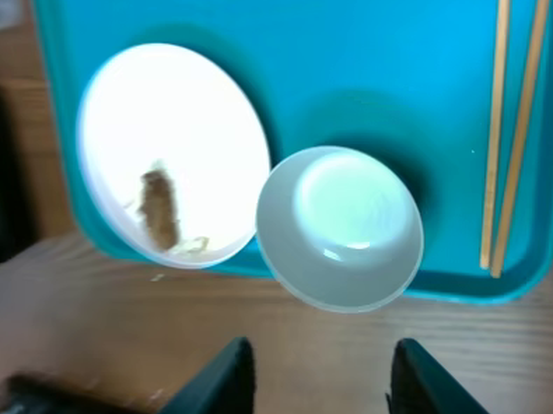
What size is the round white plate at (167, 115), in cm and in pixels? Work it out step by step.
True size ≈ 18.9 cm
Opposite edges: (134, 46), (213, 263)
Apparent size = sqrt((213 - 134)^2 + (263 - 46)^2) = 231 px
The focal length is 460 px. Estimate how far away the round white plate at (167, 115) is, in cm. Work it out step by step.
Distance from the camera = focal length * true size / apparent size = 460 * 18.9 / 231 = 37.6 cm
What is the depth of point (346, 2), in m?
0.314
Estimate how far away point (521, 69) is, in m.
0.286
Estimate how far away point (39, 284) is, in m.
0.515
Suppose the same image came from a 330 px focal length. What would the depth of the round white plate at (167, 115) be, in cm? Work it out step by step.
Distance from the camera = focal length * true size / apparent size = 330 * 18.9 / 231 = 27.0 cm
